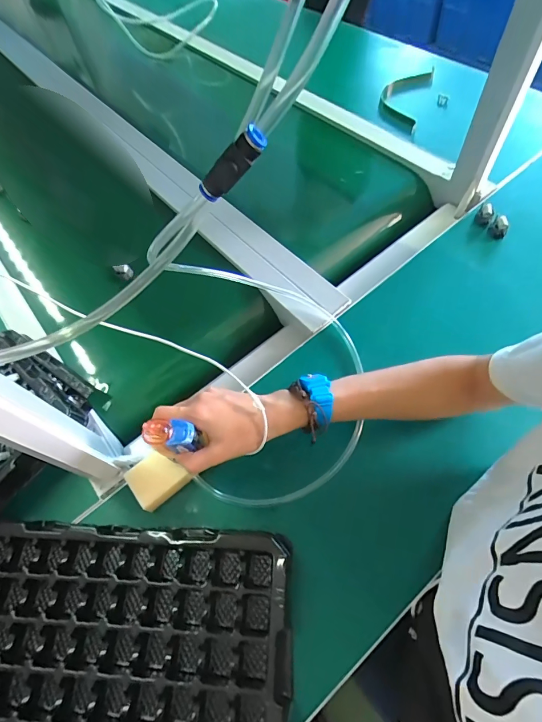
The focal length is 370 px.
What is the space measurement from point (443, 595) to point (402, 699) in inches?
6.69

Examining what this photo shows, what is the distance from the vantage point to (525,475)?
32.0cm

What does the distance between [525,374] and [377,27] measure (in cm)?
196.9

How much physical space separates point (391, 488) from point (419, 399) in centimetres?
10.9

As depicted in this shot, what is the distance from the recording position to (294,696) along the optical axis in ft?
1.136

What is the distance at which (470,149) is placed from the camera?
2.136 ft

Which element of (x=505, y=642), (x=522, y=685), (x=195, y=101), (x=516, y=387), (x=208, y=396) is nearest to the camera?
(x=522, y=685)

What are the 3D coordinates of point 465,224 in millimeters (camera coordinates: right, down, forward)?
(314, -220, 603)

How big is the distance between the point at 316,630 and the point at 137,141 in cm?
90.6

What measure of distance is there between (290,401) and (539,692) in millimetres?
271

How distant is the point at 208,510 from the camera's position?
1.406 ft

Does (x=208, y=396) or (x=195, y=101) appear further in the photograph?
(x=195, y=101)

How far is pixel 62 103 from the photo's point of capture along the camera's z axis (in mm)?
603

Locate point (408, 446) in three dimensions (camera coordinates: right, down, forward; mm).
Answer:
(161, 99, 436)

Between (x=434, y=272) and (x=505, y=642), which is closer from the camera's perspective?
(x=505, y=642)

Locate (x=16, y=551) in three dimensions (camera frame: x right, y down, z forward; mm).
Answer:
(-279, 209, 409)

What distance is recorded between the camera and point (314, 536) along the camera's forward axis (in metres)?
0.412

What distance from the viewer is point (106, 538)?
397 millimetres

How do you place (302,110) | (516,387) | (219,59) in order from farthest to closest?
(219,59), (302,110), (516,387)

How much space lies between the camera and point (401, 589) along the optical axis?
0.383 meters

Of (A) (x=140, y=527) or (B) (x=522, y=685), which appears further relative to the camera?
(A) (x=140, y=527)

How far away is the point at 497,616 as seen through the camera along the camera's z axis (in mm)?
247

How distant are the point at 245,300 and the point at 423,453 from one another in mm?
370
